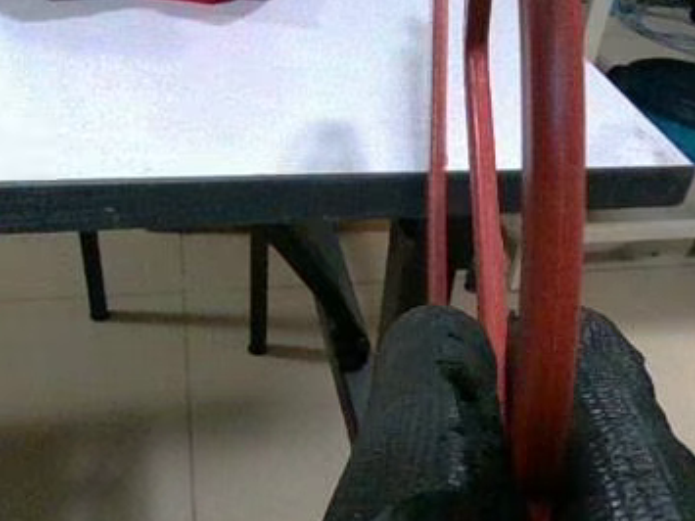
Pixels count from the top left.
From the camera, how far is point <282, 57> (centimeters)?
29.4 cm
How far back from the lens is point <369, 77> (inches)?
11.3 in
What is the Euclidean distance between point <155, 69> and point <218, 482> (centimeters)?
79.7 cm
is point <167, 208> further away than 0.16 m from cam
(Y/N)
Y
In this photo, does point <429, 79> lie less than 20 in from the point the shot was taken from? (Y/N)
Y
